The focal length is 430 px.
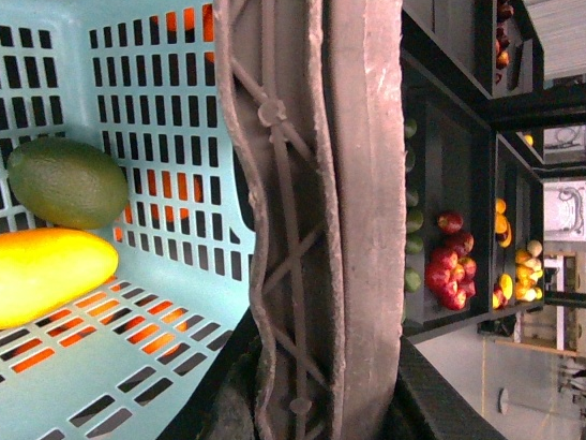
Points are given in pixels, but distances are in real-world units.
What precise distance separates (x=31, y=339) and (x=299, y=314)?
0.266 metres

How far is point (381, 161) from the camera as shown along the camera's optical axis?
0.071 meters

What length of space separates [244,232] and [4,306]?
0.152 metres

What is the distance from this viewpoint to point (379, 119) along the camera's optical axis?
7.0 centimetres

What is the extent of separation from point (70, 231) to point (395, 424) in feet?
0.907

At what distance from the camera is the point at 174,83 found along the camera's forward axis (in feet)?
0.930

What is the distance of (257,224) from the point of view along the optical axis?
0.069 meters

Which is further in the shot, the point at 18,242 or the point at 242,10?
the point at 18,242

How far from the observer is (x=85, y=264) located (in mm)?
280

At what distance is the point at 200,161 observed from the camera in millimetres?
292

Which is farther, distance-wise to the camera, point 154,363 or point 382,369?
point 154,363

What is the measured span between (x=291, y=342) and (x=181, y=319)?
0.822 feet

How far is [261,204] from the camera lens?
0.068 meters

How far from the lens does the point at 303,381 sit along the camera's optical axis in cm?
7.0

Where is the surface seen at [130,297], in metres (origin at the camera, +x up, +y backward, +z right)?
(-0.060, -0.324, -0.126)

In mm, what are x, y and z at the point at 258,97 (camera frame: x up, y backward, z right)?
(19, -66, -5)

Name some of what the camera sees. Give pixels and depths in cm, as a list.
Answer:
- mango (19, 278): 24.8 cm
- avocado (68, 182): 27.3 cm

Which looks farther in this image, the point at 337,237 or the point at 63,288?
the point at 63,288
